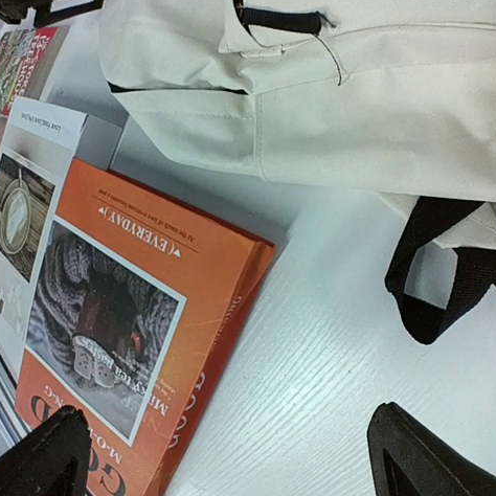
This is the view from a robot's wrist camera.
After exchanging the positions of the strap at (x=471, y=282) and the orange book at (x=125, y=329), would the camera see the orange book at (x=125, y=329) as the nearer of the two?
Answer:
yes
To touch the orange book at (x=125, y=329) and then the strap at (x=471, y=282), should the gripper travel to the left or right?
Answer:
right
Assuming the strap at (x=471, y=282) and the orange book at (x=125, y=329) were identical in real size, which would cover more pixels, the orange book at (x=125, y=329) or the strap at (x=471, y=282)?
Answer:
the strap
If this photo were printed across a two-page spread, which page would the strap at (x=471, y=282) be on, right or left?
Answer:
right
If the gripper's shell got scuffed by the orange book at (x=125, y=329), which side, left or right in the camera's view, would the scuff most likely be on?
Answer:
left
